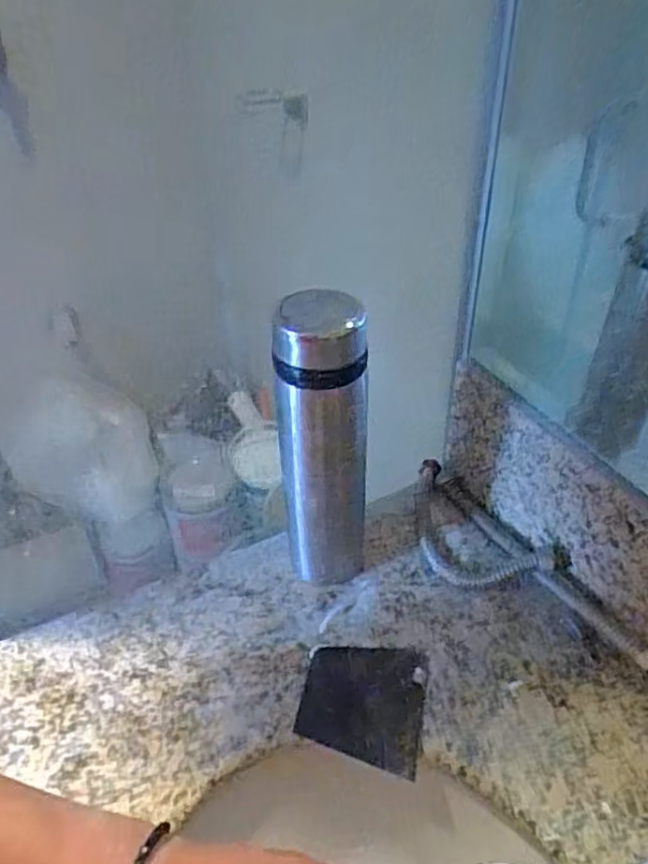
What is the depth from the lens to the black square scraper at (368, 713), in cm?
53.7
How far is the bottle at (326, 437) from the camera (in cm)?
55.8
